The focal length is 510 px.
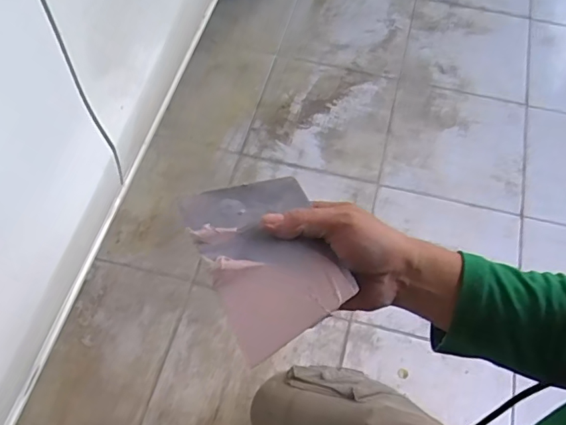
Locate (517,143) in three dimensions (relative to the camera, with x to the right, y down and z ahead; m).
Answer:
(0.518, -0.152, 1.087)

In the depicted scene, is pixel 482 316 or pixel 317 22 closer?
pixel 482 316

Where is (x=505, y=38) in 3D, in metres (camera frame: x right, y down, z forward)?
(0.552, -0.432, 1.224)

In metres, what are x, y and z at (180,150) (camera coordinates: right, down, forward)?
(-0.225, -0.137, 1.135)

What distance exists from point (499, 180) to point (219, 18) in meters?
0.831

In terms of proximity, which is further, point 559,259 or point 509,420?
point 559,259

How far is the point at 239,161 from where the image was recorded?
1118 mm

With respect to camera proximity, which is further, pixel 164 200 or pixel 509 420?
pixel 164 200

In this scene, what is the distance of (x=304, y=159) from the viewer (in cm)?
109.2

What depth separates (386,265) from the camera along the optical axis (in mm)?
395

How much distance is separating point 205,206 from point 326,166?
70.3 cm

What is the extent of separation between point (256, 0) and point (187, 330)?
829 millimetres

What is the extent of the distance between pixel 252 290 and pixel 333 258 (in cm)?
6.9

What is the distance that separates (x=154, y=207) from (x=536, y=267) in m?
0.792

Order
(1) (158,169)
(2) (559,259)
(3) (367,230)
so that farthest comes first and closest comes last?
1. (1) (158,169)
2. (2) (559,259)
3. (3) (367,230)

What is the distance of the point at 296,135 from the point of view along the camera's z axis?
112.2 cm

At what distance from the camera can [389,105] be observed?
3.789 feet

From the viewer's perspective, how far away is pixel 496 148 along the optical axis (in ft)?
3.567

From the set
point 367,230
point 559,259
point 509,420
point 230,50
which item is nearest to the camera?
point 367,230

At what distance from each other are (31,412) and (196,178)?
52.6cm

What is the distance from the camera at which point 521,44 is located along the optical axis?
1.214 metres

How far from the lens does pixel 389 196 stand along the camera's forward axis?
3.389 feet

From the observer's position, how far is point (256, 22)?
126.5 centimetres
